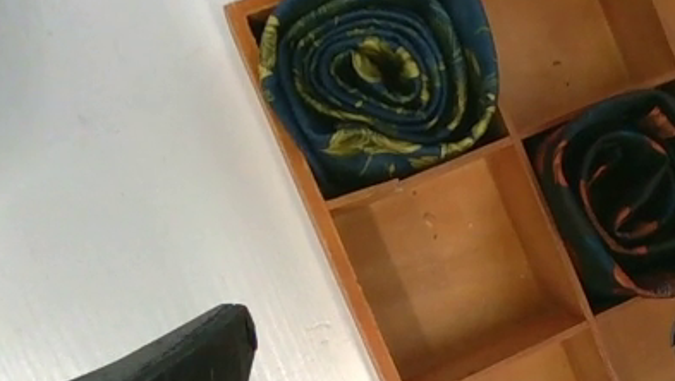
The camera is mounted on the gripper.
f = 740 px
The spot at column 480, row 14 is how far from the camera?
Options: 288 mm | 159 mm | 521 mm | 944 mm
288 mm

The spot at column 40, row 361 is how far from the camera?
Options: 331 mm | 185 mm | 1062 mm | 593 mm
331 mm

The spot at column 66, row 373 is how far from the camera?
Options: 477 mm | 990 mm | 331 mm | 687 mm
331 mm

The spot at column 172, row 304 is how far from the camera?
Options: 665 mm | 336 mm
336 mm

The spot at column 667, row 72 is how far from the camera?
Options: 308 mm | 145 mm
308 mm

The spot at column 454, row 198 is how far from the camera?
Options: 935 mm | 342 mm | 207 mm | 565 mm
342 mm

